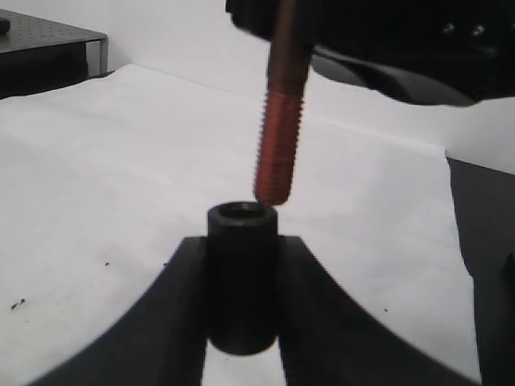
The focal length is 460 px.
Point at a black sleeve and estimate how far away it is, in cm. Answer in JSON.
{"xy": [242, 276], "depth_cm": 10.4}
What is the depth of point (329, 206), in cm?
49.1
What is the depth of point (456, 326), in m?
0.34
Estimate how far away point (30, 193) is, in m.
0.43
